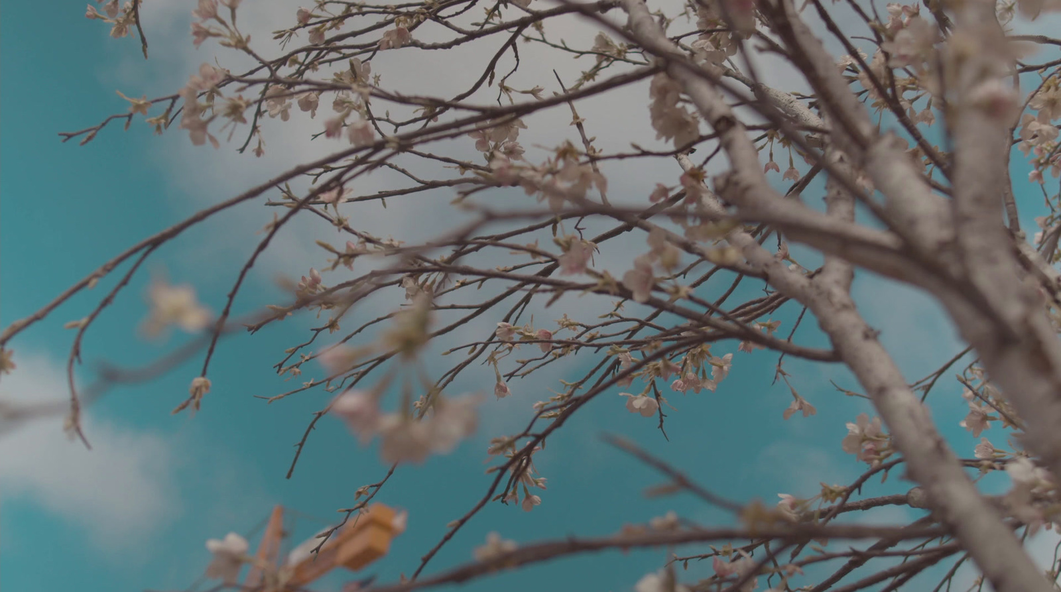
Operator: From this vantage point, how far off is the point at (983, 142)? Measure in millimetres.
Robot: The depth is 376 mm.
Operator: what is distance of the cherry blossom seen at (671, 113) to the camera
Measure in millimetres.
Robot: The depth is 569 mm.
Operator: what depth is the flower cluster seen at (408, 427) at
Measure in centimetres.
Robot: Maybe 32.9 cm.
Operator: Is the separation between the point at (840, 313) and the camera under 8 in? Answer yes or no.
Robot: no
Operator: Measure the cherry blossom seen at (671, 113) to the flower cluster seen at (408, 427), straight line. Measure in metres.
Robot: roughly 0.351 m
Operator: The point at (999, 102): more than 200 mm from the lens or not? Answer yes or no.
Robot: yes
